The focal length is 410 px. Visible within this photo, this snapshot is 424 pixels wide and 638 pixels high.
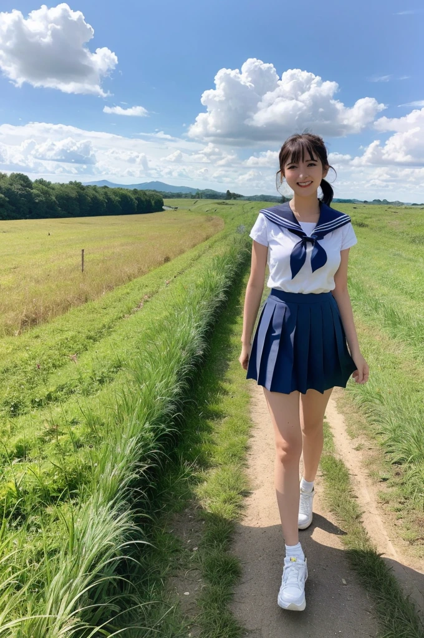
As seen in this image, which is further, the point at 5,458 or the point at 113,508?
the point at 5,458

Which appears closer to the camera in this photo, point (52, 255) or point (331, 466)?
point (331, 466)

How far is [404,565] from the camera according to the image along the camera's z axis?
251 centimetres

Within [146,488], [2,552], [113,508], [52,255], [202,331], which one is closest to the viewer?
[2,552]

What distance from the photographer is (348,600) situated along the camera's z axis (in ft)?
7.44

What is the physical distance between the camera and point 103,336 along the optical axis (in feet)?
27.5

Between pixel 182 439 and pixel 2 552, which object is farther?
pixel 182 439

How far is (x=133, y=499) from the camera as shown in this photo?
2.73m

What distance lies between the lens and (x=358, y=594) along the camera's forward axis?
2.31m

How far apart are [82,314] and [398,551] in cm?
865

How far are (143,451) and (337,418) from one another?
7.79ft

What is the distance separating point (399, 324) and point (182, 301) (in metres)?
3.89

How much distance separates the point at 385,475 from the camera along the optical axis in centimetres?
339

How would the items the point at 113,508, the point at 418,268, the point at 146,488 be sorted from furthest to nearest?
the point at 418,268 > the point at 146,488 > the point at 113,508

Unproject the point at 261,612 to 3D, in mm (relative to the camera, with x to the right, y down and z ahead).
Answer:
(269, 1592, 2215)

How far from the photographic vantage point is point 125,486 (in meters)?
2.69

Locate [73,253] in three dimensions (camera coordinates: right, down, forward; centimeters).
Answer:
(-761, -359, 2248)

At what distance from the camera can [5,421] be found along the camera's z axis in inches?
190

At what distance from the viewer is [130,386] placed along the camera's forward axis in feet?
13.9

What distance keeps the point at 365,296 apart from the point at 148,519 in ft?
23.8

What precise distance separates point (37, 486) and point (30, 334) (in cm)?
622

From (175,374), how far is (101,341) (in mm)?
3918

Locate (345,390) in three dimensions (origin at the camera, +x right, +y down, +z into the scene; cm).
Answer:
(167, 90, 512)
